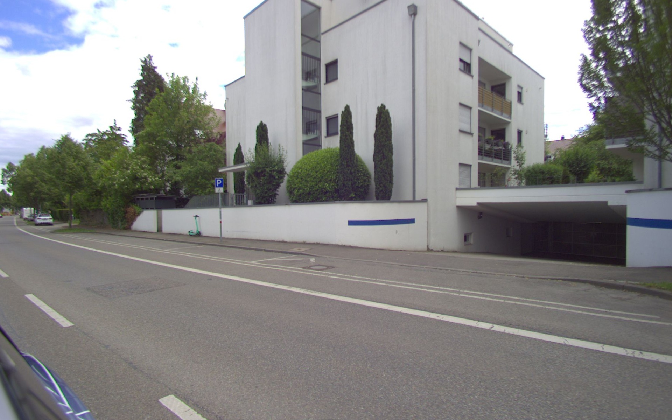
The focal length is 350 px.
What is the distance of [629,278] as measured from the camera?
6775 mm

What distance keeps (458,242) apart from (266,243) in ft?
29.7

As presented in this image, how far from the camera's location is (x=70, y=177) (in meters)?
30.0

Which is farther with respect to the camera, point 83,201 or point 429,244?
point 83,201

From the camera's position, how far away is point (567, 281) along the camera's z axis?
7105 mm

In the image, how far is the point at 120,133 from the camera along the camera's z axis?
4090 cm

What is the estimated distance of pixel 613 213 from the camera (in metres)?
15.0

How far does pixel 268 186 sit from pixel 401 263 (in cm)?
889

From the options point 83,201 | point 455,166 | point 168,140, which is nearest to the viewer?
point 455,166

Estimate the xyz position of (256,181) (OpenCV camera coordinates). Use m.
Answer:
(-3.64, -1.32, 17.09)

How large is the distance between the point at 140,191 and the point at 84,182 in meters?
7.83

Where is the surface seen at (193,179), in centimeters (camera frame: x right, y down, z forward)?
(-1001, -209, 2547)

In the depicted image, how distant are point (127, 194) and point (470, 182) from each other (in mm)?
24865

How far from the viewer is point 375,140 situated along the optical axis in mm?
16807

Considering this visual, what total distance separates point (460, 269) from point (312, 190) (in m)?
8.00

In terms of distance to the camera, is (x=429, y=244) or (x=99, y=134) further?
(x=99, y=134)

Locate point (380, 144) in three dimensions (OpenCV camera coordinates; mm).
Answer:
(2097, -2635, 14571)

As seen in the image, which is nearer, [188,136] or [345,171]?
[345,171]

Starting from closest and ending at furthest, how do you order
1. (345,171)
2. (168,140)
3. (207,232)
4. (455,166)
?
(345,171) < (455,166) < (207,232) < (168,140)

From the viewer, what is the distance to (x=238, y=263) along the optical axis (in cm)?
1073

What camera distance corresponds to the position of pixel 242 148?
26.0m

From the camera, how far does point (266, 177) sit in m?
16.6

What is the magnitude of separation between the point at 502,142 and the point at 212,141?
2407 centimetres
